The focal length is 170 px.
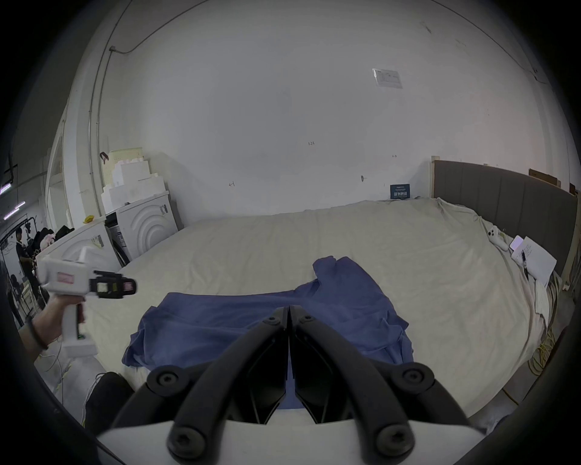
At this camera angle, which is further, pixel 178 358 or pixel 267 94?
pixel 267 94

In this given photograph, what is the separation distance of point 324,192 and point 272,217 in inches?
16.53

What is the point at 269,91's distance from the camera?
0.954 metres

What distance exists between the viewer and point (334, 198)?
3.949 ft

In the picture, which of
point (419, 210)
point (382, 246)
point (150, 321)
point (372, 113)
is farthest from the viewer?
point (372, 113)

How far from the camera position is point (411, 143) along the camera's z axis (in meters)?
0.967

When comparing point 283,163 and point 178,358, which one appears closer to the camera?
point 178,358

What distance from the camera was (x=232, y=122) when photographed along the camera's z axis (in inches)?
42.02

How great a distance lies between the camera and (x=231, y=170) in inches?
47.67

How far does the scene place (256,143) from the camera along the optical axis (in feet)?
3.663

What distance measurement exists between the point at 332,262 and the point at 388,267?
0.171 m

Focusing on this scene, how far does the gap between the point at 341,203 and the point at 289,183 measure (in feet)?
1.343

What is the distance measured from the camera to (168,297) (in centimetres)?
44.1

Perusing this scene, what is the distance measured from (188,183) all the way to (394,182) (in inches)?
65.75

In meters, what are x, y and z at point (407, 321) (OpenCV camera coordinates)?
(0.243, 0.184, 0.275)

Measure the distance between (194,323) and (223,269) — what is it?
0.245 m

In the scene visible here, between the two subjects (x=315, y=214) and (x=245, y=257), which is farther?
(x=315, y=214)

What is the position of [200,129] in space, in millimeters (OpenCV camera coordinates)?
(-729, -833, 1100)

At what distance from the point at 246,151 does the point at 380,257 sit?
1118mm

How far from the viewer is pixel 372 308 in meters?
0.325

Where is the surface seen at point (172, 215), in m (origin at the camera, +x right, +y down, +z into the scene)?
(-1.031, -0.150, 1.269)

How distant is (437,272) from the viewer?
0.366m

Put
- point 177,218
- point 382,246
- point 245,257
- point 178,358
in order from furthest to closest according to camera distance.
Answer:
point 177,218 > point 245,257 > point 382,246 > point 178,358
